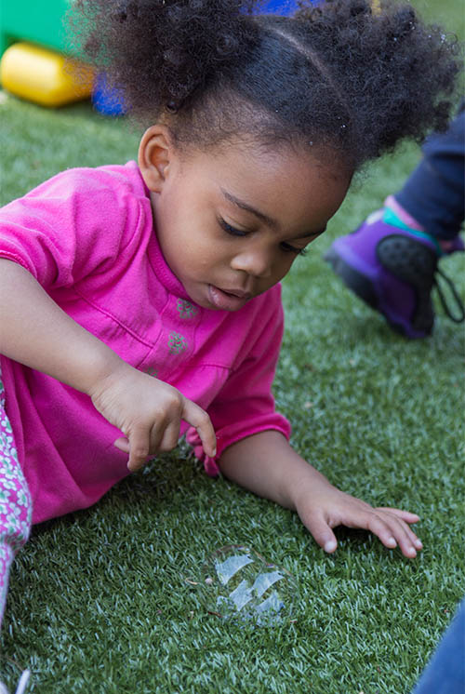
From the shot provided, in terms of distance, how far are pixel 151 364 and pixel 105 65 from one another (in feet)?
1.64

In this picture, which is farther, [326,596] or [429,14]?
[429,14]

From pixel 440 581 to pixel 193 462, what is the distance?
528 millimetres

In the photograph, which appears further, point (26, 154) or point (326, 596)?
point (26, 154)

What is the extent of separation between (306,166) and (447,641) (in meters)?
0.68

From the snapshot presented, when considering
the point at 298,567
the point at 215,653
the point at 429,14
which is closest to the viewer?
the point at 215,653

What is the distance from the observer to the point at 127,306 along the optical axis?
4.44ft

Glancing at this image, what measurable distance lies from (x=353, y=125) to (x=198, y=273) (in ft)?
1.08

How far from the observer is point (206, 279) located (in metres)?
1.34

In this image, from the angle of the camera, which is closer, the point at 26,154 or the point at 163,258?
the point at 163,258

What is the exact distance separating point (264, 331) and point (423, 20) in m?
0.62

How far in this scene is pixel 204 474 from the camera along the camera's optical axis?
161 cm

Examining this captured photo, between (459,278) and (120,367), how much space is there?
174 centimetres

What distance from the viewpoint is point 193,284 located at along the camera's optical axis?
1.37 m

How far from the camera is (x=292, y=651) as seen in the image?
116 centimetres

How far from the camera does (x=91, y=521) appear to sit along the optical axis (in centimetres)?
140

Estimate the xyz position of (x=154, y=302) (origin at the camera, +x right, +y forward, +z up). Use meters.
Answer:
(-0.13, 1.40, 0.07)

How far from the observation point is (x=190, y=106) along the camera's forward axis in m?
1.31

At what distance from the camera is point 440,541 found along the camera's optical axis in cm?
145

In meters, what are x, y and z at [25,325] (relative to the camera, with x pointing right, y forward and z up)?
(-0.28, 1.16, 0.03)

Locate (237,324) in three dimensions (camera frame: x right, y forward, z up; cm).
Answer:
(1, 152, 4)

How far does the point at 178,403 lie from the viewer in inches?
45.2

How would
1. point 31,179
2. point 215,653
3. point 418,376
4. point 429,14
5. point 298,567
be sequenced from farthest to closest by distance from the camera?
point 31,179, point 418,376, point 429,14, point 298,567, point 215,653
